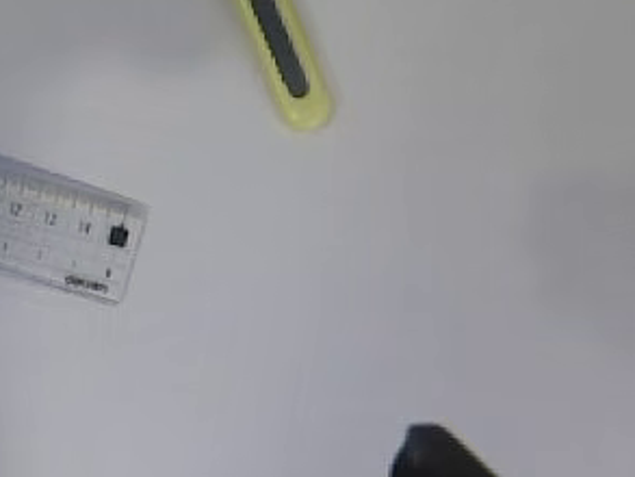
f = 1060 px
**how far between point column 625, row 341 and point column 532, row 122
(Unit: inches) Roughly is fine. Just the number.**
3

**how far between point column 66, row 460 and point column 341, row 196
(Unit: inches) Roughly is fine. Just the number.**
4

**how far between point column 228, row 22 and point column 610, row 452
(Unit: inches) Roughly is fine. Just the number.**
7

